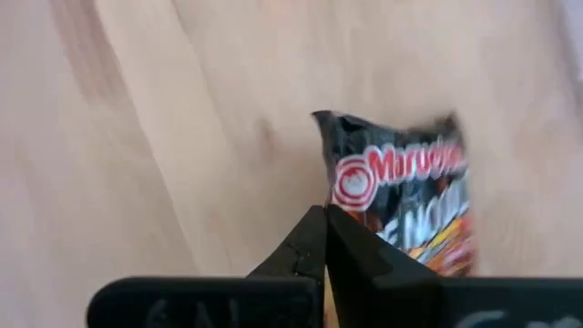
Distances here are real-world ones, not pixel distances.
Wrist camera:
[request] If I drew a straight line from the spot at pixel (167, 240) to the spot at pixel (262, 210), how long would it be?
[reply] Around 6.2 cm
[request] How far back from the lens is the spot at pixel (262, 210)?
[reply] Around 18.7 cm
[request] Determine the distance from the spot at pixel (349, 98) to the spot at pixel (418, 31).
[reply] Around 6.9 cm
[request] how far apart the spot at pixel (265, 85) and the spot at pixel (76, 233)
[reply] Around 14.6 cm
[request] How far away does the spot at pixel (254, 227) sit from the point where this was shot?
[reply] Around 18.6 cm
